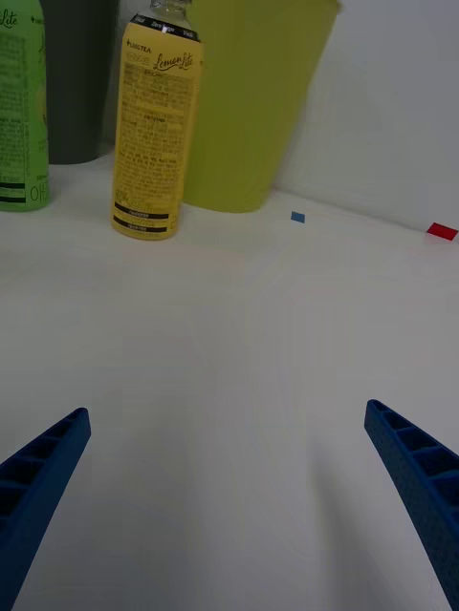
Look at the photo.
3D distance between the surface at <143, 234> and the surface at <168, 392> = 7.2 inches
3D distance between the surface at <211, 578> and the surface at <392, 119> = 23.1 inches
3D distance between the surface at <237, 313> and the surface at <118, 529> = 6.8 inches
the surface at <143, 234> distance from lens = 13.6 inches
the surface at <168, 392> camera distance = 8.3 inches
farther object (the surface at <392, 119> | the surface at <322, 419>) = the surface at <392, 119>
